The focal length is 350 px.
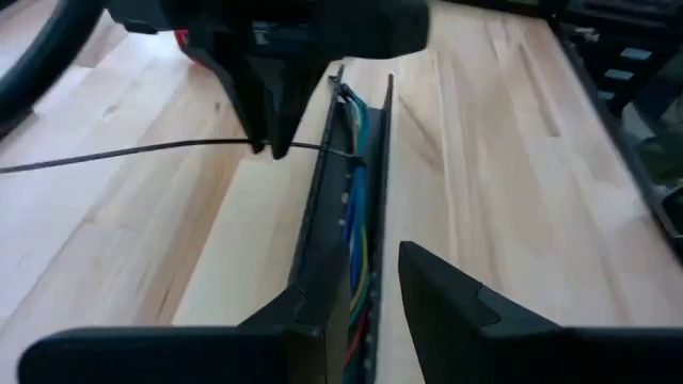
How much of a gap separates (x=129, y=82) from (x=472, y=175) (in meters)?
0.36

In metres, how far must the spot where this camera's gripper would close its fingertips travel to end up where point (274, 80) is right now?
0.13

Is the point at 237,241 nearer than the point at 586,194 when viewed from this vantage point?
Yes

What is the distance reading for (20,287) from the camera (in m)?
0.22

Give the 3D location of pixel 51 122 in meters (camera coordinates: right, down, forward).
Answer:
(-0.266, -0.067, 0.310)

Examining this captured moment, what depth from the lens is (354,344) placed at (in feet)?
0.72

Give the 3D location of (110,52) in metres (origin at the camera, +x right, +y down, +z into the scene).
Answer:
(-0.262, -0.160, 0.383)

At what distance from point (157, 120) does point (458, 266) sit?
0.996ft

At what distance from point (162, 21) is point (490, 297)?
5.91 inches

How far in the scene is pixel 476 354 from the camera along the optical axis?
0.06m

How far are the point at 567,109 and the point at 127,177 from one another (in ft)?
1.61

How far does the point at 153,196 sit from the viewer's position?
0.28 metres

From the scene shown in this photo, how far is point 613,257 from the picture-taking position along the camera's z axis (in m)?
0.30

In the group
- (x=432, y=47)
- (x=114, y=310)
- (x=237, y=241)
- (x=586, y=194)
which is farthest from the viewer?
(x=432, y=47)

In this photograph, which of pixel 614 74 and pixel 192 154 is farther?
pixel 614 74

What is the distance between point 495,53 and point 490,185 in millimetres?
266

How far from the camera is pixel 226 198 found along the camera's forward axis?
0.28m

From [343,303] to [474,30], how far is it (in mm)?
579

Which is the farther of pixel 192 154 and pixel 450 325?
pixel 192 154

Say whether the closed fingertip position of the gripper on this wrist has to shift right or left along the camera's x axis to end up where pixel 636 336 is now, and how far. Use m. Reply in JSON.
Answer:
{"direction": "right", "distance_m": 0.020}

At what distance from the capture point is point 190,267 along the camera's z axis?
9.63 inches

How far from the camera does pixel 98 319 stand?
0.21 meters

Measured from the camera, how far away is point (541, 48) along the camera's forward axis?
1.719 ft

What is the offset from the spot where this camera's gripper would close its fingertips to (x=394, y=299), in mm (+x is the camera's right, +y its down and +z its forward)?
(26, 56, 140)

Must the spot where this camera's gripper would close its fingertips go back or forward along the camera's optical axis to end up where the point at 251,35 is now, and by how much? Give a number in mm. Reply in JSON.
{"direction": "forward", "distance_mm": 73}

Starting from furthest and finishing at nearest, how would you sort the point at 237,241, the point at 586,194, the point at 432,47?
the point at 432,47
the point at 586,194
the point at 237,241

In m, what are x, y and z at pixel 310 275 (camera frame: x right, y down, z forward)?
(-0.008, 0.018, 0.079)
